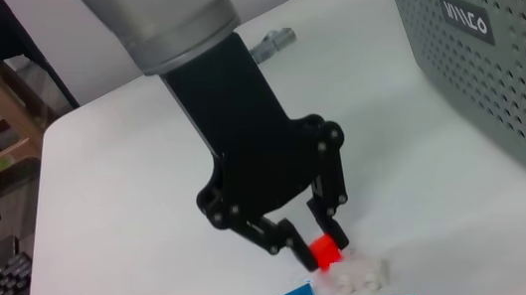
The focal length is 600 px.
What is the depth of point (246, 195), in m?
0.305
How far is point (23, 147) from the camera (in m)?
2.321
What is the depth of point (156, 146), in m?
0.576
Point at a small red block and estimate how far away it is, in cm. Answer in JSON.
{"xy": [325, 252], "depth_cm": 36.2}
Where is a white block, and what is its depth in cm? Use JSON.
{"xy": [360, 274], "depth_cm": 35.3}
